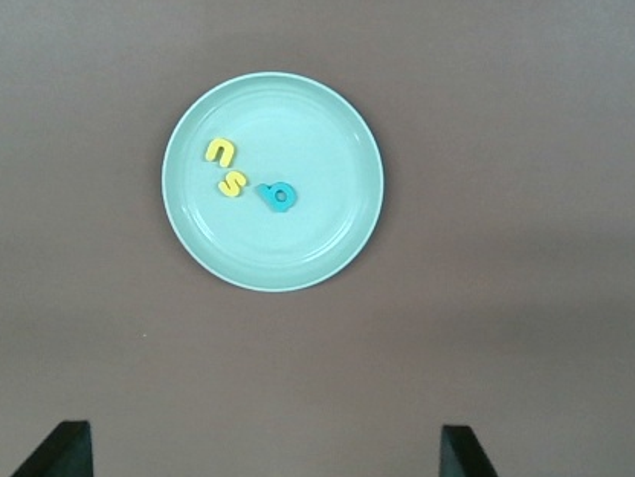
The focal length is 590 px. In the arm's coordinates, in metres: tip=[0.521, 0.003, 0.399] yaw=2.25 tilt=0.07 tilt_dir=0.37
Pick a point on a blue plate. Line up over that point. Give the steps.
Blue plate: at (295, 135)
Where the gripper would land: (304, 209)
Error right in the picture ≈ -0.007 m
Error up in the picture ≈ 0.067 m
Picture right, in the arm's axes = (cos(yaw), sin(yaw)) = (cos(2.25), sin(2.25)) = (-0.628, 0.778)
Picture up, in the arm's axes = (-sin(yaw), cos(yaw)) = (-0.778, -0.628)
Move = error right × picture right + error up × picture up = -0.007 × (-0.628, 0.778) + 0.067 × (-0.778, -0.628) = (-0.048, -0.048) m
Goal = tip + move = (0.521, 0.003) + (-0.048, -0.048) = (0.473, -0.045) m
Distance to move = √((-0.048)² + (-0.048)²) = 0.068 m
Lined up to begin with (within 0.02 m)? 0.068 ≥ 0.02, so no
